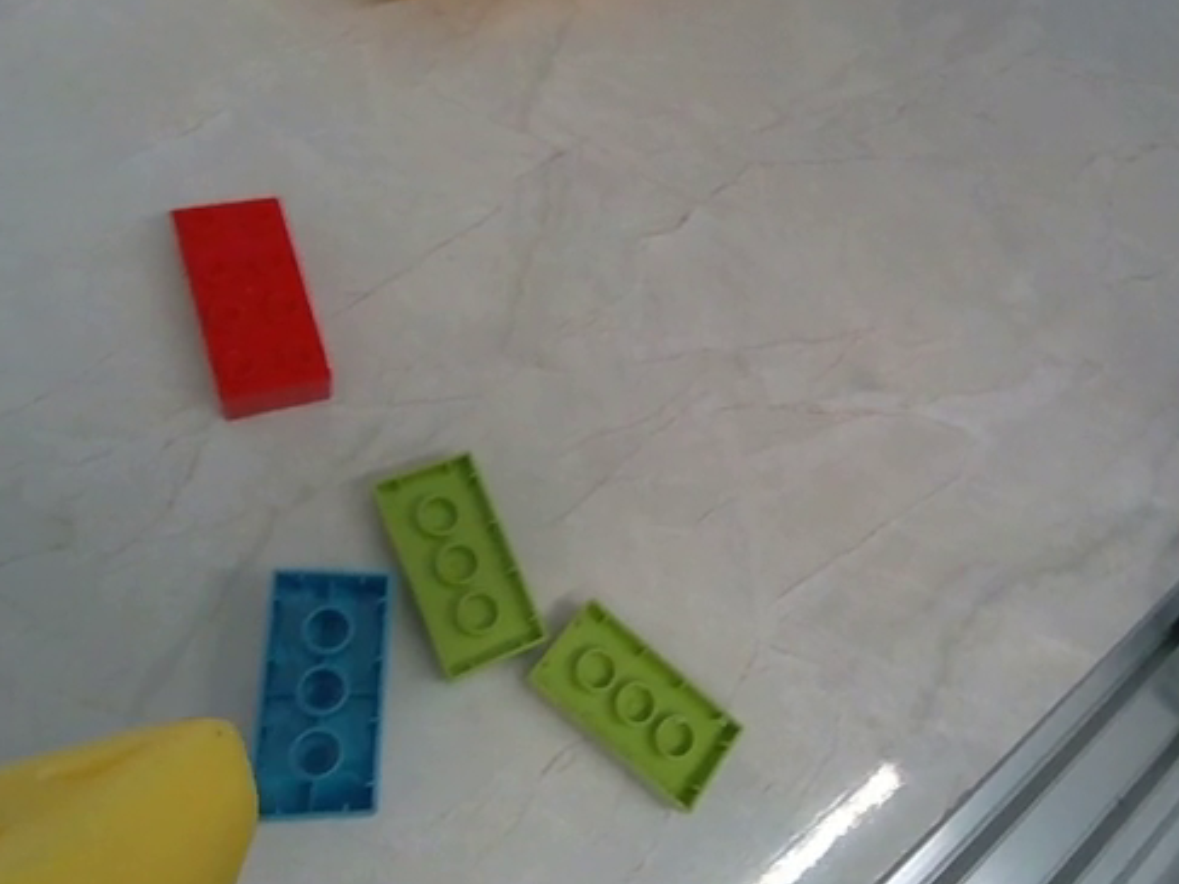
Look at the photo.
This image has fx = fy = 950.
1. If the camera photo were rotated 180 degrees, which side of the loose blue brick at column 325, row 689 would the metal rail at column 1131, row 727 appear on: right or left?
left
2. Suppose we store range-from-camera for the metal rail at column 1131, row 727 and the loose blue brick at column 325, row 689. Which gets the maximum of the two ranges, the loose blue brick at column 325, row 689 or the metal rail at column 1131, row 727?
the metal rail
3. If I put my fingers on the right side of the worktop at column 926, row 308, from the camera's view, are they between the worktop at column 926, row 308 and the metal rail at column 1131, row 727?
yes
4. For the metal rail at column 1131, row 727 and the loose blue brick at column 325, row 689 to be equally far from the camera by moving only the loose blue brick at column 325, row 689, should the loose blue brick at column 325, row 689 go toward the camera or away from the camera?
away from the camera
5. Cropping slivers off the image's lower edge, which object is lost sooner, the loose blue brick at column 325, row 689 or the red brick at column 250, row 303?
the loose blue brick
6. Is it false that the worktop at column 926, row 308 sits right of the photo's centre?
no
